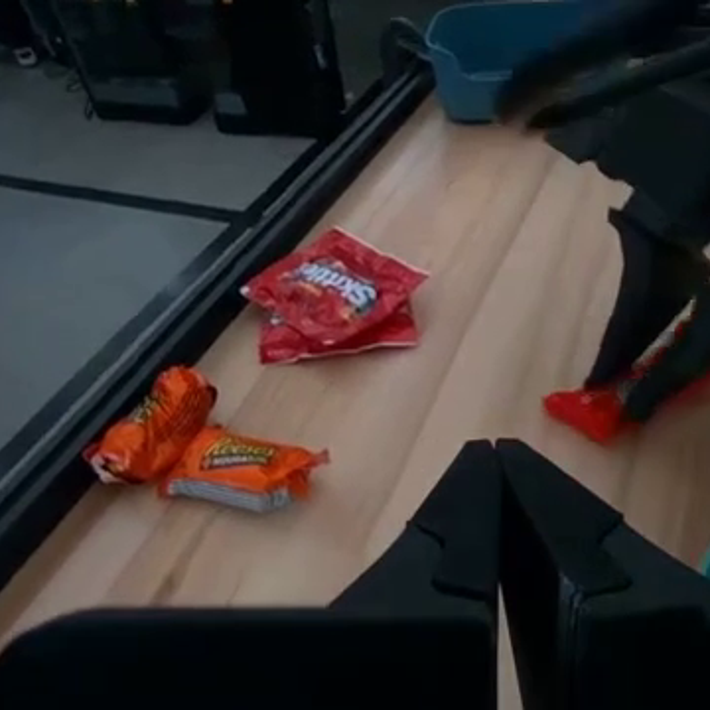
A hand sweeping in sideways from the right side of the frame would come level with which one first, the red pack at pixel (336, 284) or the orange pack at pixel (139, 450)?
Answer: the red pack
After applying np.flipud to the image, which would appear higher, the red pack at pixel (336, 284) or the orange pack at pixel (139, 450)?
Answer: the orange pack
